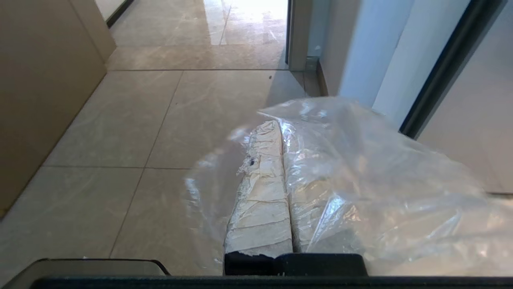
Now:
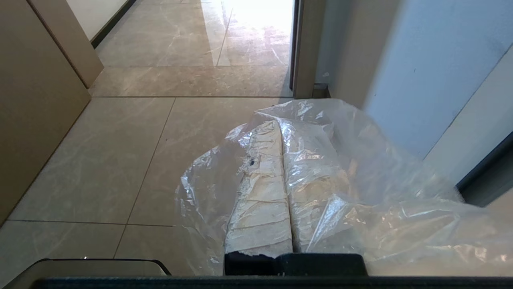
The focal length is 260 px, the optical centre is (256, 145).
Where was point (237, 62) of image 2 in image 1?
[238, 41]
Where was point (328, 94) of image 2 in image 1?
[319, 66]
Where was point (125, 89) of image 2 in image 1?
[137, 64]
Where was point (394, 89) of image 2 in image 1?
[366, 38]
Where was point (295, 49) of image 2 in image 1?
[289, 28]
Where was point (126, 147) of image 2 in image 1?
[141, 109]
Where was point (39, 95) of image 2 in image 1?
[66, 62]
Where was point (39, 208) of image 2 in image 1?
[68, 157]
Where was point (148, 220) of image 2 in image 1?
[163, 164]
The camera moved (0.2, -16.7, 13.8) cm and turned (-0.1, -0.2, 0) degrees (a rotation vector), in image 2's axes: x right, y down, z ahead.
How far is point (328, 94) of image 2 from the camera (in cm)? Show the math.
In image 1: (319, 66)
Lens distortion: small
Without the rotation = (319, 66) rotated by (0.1, 0.2, 0) degrees = (320, 65)
Parallax in y = 65 - 94 = -29 px
Pixels from centre = 65 - 145 = -80 px
Depth = (focal length · move down - pixels from centre · move ahead) / parallax = (260 · (-16.7) - (-80) · 13.8) / (-29) = (-4342 - (-1104)) / (-29) = -3238 / (-29) = 111.7 cm
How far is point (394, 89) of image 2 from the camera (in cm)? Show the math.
In image 1: (366, 38)
Lens distortion: small
Without the rotation = (366, 38) rotated by (0.1, 0.2, 0) degrees = (367, 37)
Parallax in y = 37 - 89 = -52 px
Pixels from centre = 37 - 145 = -108 px
Depth = (focal length · move down - pixels from centre · move ahead) / parallax = (260 · (-16.7) - (-108) · 13.8) / (-52) = (-4342 - (-1490.4)) / (-52) = -2851.6 / (-52) = 54.8 cm
